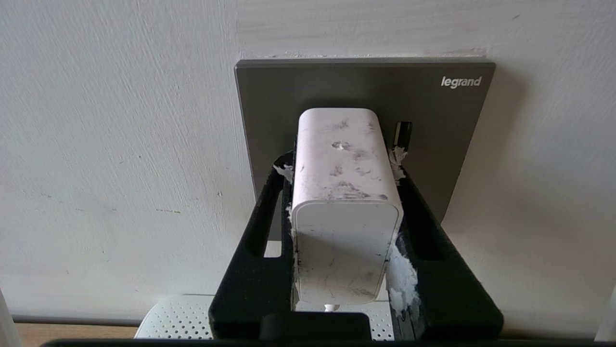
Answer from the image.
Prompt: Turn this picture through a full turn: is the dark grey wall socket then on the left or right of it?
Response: right

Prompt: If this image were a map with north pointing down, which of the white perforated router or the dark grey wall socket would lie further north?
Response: the white perforated router

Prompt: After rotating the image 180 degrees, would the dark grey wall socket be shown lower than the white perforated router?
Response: yes

